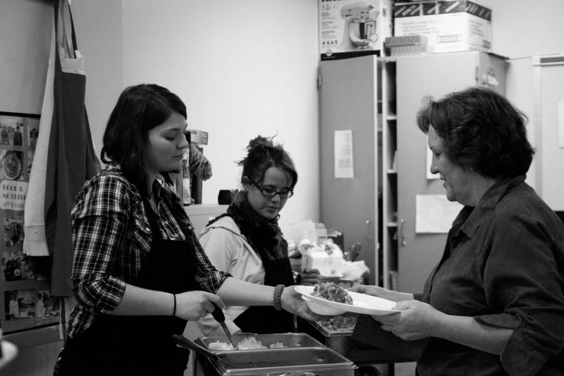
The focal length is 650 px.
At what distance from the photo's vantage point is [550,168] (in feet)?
17.3

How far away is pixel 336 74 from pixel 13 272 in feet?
11.3

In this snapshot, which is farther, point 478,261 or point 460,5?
point 460,5

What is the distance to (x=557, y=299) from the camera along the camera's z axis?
4.99 feet

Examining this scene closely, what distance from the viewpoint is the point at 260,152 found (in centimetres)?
273

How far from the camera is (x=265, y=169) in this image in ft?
8.80

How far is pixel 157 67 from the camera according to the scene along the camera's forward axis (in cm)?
383

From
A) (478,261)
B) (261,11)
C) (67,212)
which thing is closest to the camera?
(478,261)

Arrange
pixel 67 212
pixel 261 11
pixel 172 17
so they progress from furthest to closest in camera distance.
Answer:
pixel 261 11 → pixel 172 17 → pixel 67 212

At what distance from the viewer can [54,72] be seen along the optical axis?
8.62 feet

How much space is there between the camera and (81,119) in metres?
2.64

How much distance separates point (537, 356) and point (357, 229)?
12.2 ft

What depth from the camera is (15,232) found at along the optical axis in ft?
8.41

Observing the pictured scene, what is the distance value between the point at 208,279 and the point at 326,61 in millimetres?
3679

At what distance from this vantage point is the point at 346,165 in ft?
17.5

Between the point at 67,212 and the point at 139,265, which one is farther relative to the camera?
the point at 67,212

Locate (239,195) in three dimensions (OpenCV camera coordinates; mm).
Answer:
(-181, 33, 2725)

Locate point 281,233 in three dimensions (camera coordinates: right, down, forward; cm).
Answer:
(0, 20, 278)

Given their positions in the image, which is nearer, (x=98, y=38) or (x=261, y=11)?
(x=98, y=38)

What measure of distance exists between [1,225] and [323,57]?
355cm

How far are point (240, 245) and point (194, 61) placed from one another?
1.93 metres

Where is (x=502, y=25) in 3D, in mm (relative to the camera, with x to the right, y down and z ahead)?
(1901, -1404, 5574)

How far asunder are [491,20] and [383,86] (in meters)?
1.25
